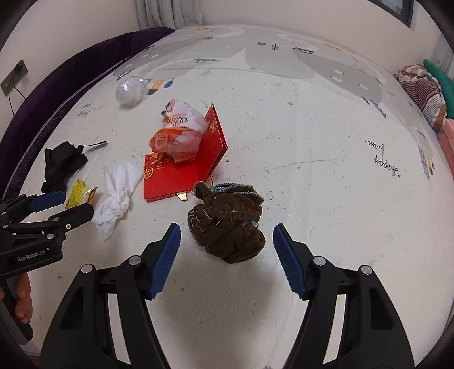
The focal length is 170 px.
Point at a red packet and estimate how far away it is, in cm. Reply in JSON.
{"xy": [166, 178], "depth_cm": 24.0}
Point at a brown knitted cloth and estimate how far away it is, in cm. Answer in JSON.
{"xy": [223, 224], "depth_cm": 15.2}
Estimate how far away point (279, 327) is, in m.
0.144
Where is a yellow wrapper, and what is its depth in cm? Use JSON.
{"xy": [81, 194], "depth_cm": 20.6}
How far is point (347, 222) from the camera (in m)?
0.199
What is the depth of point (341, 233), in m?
0.193
